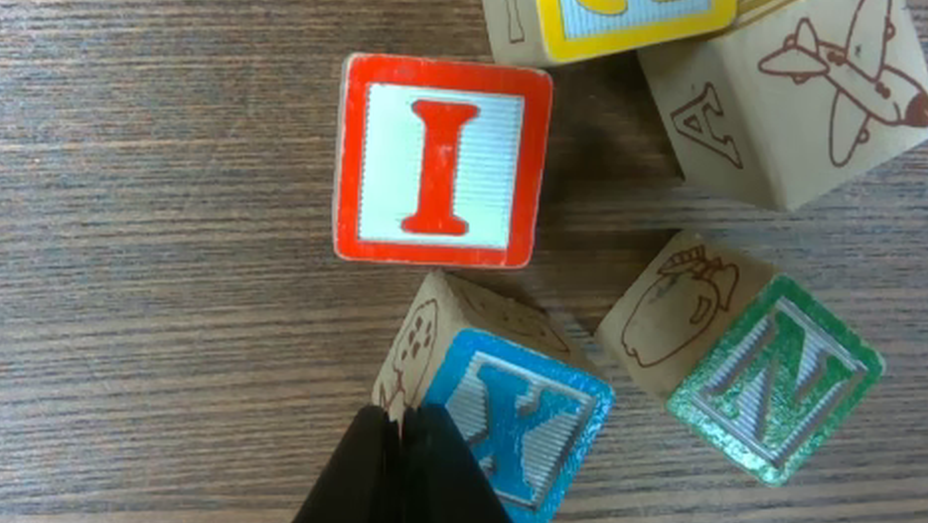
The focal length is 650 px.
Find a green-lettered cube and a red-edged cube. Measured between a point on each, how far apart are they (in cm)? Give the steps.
Green-lettered cube: at (777, 384), depth ≈ 10.8 cm
Red-edged cube: at (442, 120), depth ≈ 9.2 cm
Difference across the image ≈ 7.1 cm
Depth difference = 10.8 − 9.2 = 1.6 cm
Total distance = √(difference across the image² + depth difference²) = √(7.1² + 1.6²) = 7.3 cm
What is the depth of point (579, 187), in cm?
12.8
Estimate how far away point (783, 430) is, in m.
0.109
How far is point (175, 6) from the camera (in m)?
0.113
